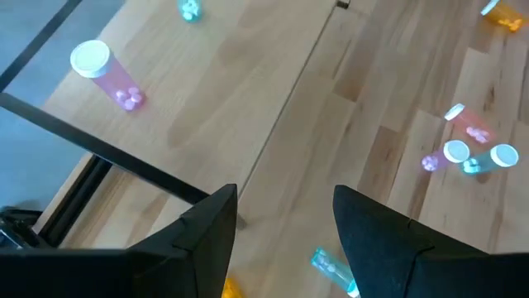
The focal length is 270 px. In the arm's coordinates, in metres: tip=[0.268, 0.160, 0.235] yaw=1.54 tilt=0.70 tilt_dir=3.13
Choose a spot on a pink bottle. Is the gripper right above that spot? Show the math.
Pink bottle: pixel (94, 62)
Where the gripper would land: (277, 232)
Offset right in the image ≈ -0.125 m
Offset up in the image ≈ 0.096 m
Image right, in the arm's axes = (cos(yaw), sin(yaw)) = (cos(1.54), sin(1.54)) = (0.031, 1.000)
Image up, in the arm's axes = (-sin(yaw), cos(yaw)) = (-1.000, 0.031)
Move = offset right * image right + offset up * image up = -0.125 * (0.031, 1.000) + 0.096 * (-1.000, 0.031) = (-0.100, -0.122) m
Goal = tip + move = (0.268, 0.160) + (-0.100, -0.122) = (0.168, 0.038) m
Length of the move = sqrt((-0.100)^2 + (-0.122)^2) = 0.158 m
Lined up (within 0.02 m)? 0.158 >= 0.02, so no
